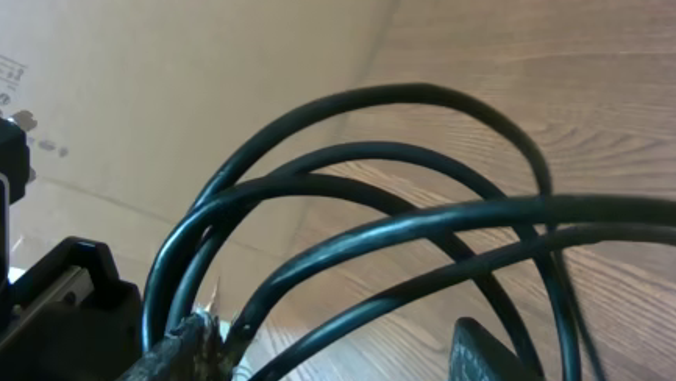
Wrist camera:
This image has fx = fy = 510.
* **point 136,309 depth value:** 15.8 centimetres
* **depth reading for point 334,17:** 94.9 centimetres
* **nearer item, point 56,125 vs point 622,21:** point 622,21
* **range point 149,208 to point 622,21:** 76.3 centimetres
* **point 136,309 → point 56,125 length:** 76.2 centimetres
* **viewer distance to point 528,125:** 60.6 centimetres
